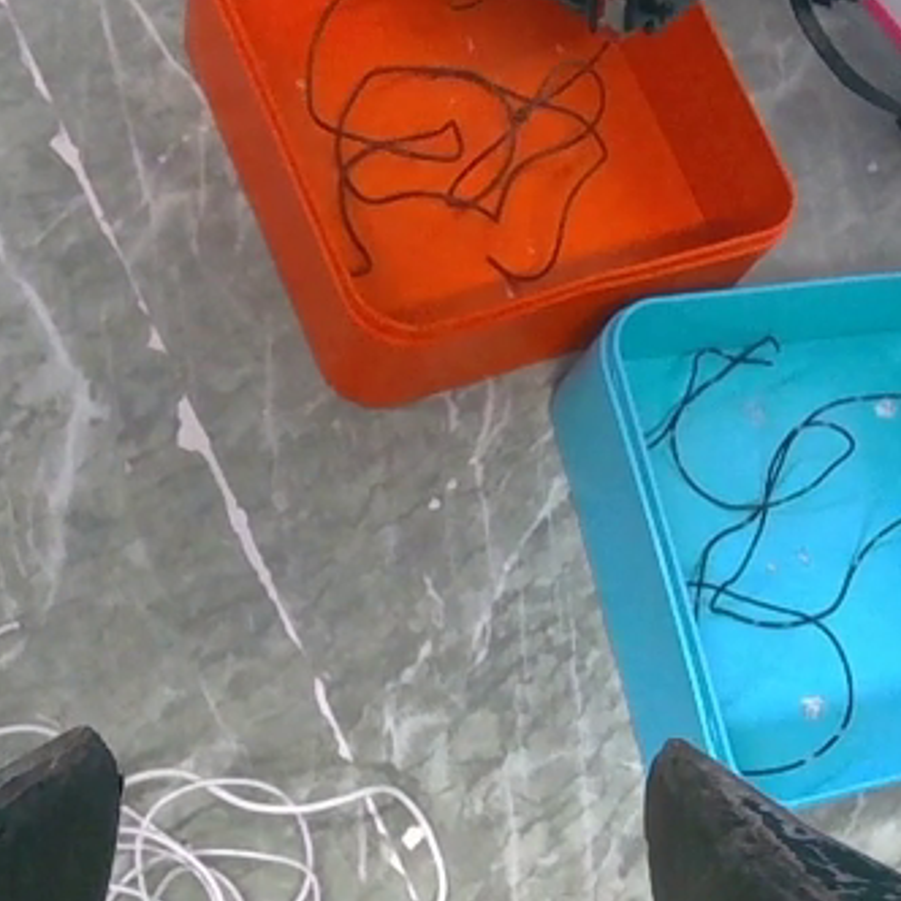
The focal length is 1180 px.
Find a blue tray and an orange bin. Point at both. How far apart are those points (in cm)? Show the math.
Blue tray: pixel (880, 636), depth ≈ 46.7 cm
Orange bin: pixel (441, 289), depth ≈ 45.7 cm
Offset across the image ≈ 22.2 cm
Depth offset = 46.7 - 45.7 = 1.0 cm
Distance = sqrt(offset across the image^2 + depth offset^2) = sqrt(22.2^2 + 1.0^2) = 22.2 cm
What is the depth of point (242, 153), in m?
0.437
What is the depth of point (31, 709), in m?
0.385
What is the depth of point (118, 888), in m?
0.372
